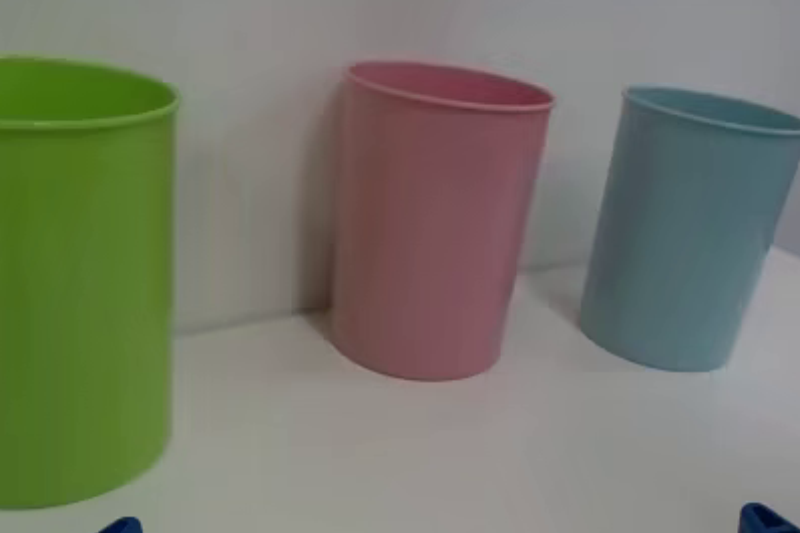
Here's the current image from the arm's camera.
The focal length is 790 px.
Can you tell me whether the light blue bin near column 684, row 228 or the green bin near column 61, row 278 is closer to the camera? green bin
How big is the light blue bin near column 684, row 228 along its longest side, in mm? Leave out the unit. 267
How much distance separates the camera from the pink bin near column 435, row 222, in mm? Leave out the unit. 563
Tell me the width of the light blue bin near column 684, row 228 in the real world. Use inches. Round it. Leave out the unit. 6
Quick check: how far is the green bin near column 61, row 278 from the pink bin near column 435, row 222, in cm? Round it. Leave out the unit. 26
